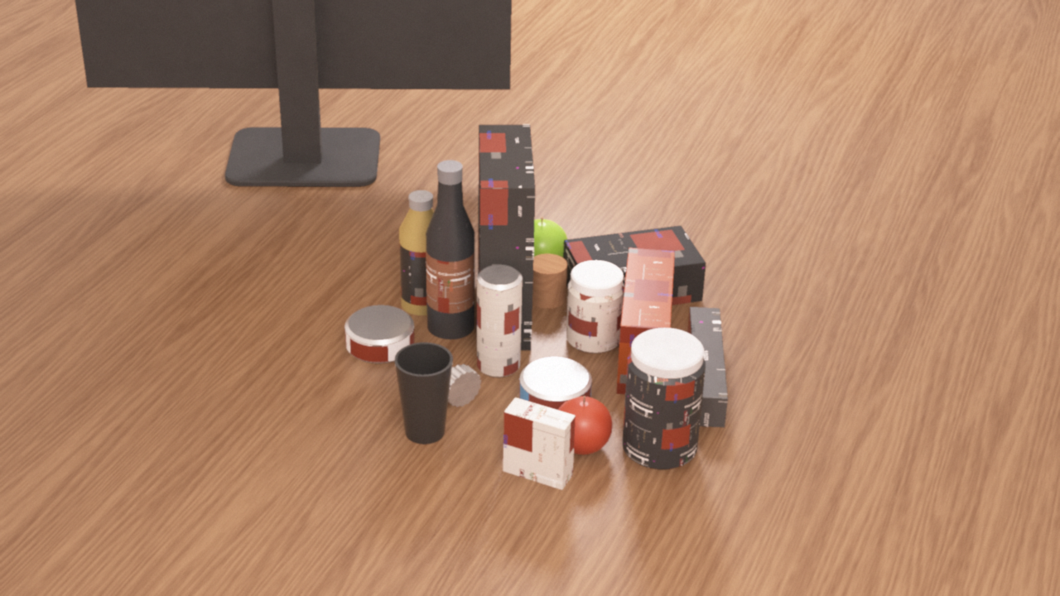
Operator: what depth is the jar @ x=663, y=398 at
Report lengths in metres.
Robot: 1.78
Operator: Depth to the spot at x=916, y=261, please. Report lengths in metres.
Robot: 2.22
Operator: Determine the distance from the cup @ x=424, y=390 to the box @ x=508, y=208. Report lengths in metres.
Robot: 0.25
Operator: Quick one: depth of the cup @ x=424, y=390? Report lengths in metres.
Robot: 1.82
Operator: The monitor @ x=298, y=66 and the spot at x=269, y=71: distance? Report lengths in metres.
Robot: 0.06
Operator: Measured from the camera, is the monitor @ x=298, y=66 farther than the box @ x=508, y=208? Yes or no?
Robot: Yes
